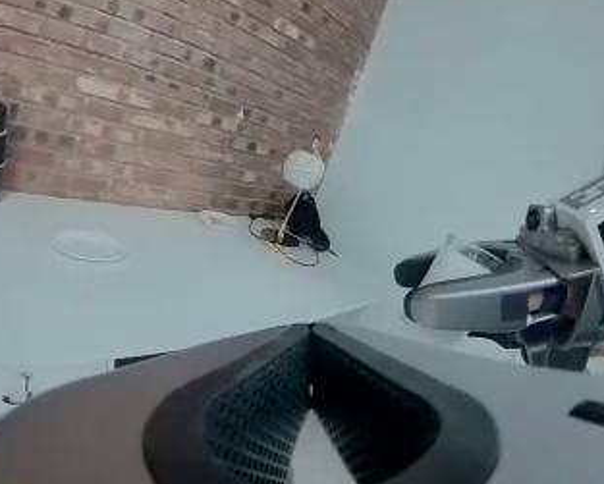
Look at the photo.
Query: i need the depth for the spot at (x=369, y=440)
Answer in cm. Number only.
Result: 8.3
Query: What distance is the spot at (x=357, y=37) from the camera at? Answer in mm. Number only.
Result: 1095
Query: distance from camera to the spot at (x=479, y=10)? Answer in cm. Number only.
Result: 84.0
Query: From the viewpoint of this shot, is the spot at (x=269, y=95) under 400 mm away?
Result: No.
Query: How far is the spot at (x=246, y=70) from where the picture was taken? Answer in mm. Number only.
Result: 890
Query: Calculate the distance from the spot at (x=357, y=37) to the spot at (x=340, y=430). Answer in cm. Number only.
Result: 142.1
